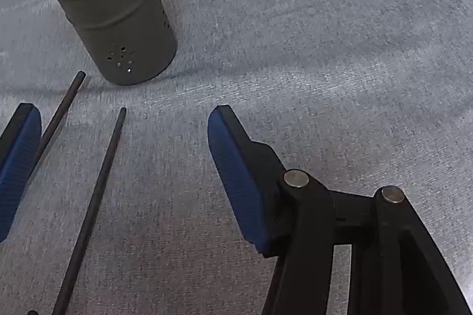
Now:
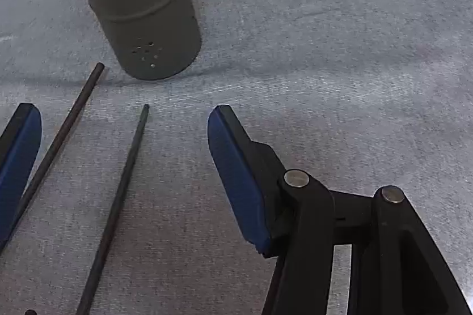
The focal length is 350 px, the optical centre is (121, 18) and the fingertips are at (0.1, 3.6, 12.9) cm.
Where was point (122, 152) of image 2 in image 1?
[100, 153]
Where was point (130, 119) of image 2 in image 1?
[108, 122]
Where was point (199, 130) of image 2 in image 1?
[172, 129]
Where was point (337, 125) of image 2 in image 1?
[309, 118]
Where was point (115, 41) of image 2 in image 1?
[91, 49]
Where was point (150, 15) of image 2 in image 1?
[120, 21]
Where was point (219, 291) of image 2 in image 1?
[191, 283]
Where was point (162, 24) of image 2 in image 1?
[134, 30]
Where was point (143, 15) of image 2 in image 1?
[114, 22]
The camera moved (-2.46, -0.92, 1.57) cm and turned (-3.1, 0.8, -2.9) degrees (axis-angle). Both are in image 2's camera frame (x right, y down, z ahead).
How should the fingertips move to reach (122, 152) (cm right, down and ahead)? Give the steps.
Same point in image 1: (100, 153)
Lens distortion: small
Without the rotation = (100, 153) rotated by (3.1, -0.8, 2.9) degrees = (89, 130)
Shift in x = 89 - 122 = -33 px
Pixels from centre = 89 - 121 = -32 px
Depth = (focal length × move right - pixels from centre × move ahead) / shift = (350 × (-2.46) - (-32) × 1.57) / (-33) = (-861 - (-50.24)) / (-33) = -810.76 / (-33) = 24.6 cm
Right of the camera ≈ 0.0 cm
Down from the camera ≈ 10.0 cm
From the fingertips = (right, down, depth) - fingertips = (0.0, 10.0, 24.6) - (0.1, 3.6, 12.9) = (-0.1, 6.4, 11.7) cm
Between the fingers? no
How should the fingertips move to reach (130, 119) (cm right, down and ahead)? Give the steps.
Same point in image 1: (108, 122)
Lens distortion: small
Without the rotation = (108, 122) rotated by (3.1, -0.8, 2.9) degrees = (99, 101)
Shift in x = 99 - 130 = -31 px
Pixels from centre = 99 - 121 = -22 px
Depth = (focal length × move right - pixels from centre × move ahead) / shift = (350 × (-2.46) - (-22) × 1.57) / (-31) = (-861 - (-34.54)) / (-31) = -826.46 / (-31) = 26.7 cm
Right of the camera ≈ 0.7 cm
Down from the camera ≈ 8.0 cm
From the fingertips = (right, down, depth) - fingertips = (0.7, 8.0, 26.7) - (0.1, 3.6, 12.9) = (0.6, 4.4, 13.8) cm
Between the fingers? no
